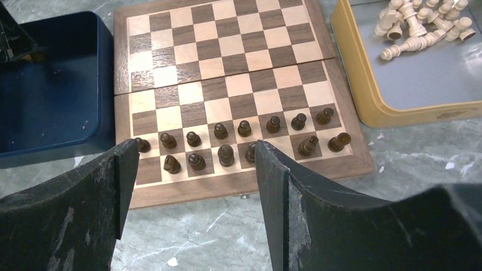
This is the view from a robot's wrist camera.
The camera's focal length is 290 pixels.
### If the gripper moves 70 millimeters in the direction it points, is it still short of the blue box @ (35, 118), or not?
yes

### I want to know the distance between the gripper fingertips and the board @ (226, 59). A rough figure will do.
10 inches

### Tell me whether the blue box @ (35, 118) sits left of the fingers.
yes

